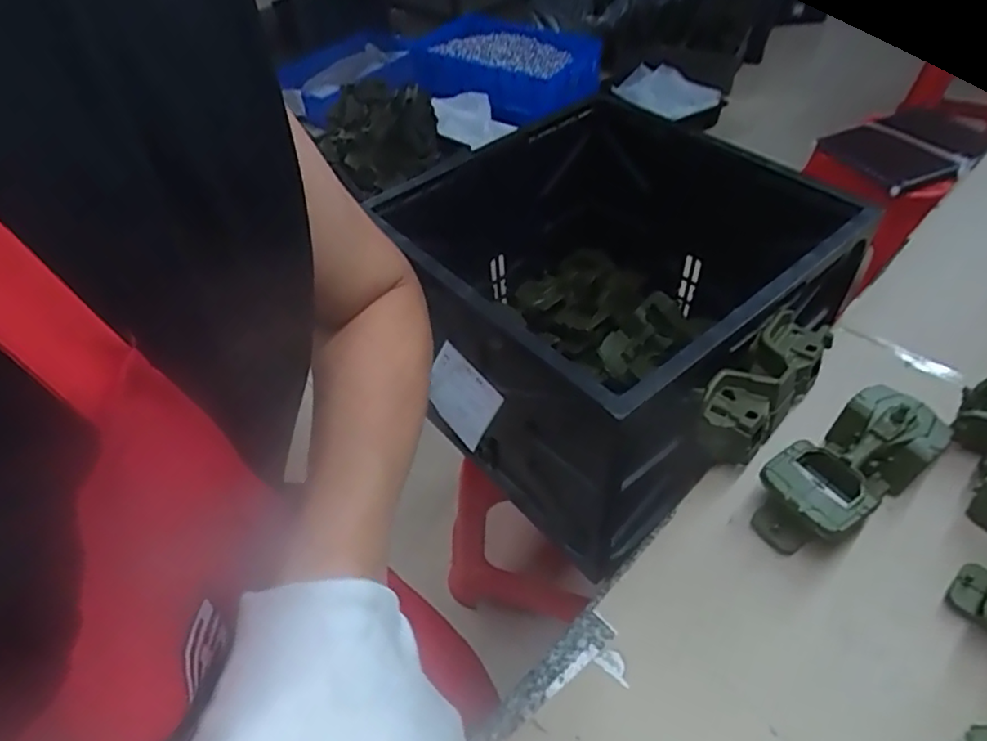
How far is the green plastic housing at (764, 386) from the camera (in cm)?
59.9
